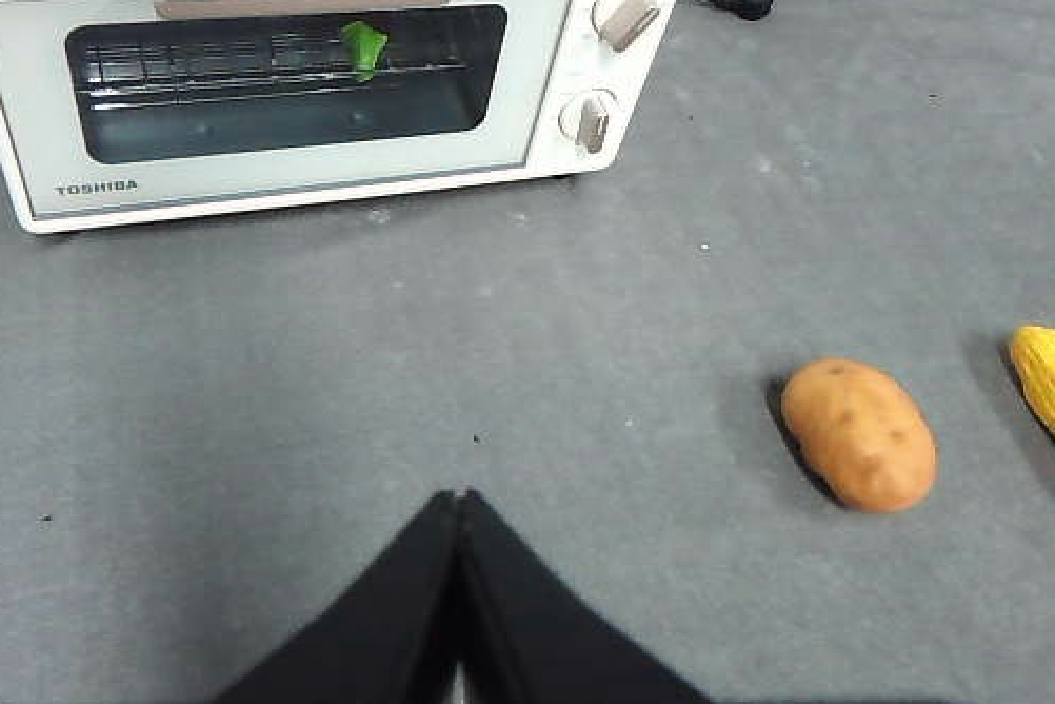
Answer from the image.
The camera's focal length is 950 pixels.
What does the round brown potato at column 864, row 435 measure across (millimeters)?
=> approx. 63 mm
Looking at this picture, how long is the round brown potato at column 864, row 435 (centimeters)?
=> approx. 8.9 cm
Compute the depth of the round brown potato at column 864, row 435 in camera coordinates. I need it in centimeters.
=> approx. 50.0 cm
